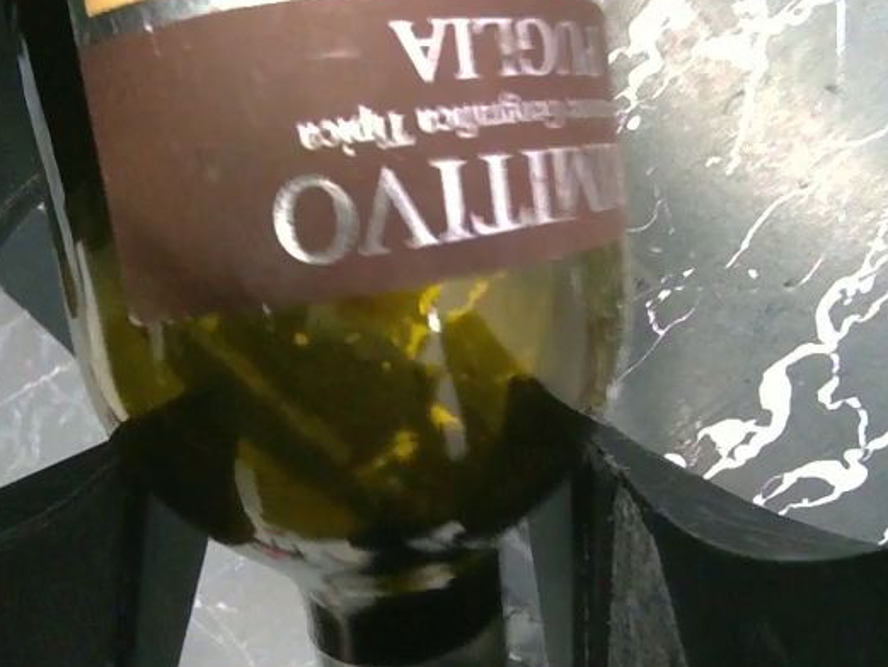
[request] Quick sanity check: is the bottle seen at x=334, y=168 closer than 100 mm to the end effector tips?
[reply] Yes
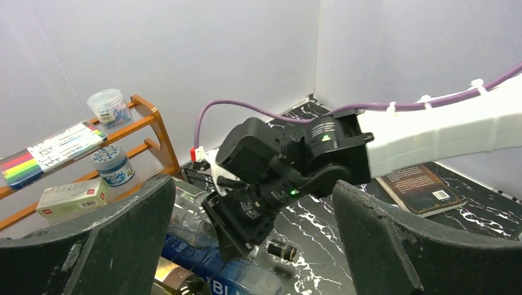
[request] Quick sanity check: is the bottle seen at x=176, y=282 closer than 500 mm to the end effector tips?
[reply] Yes
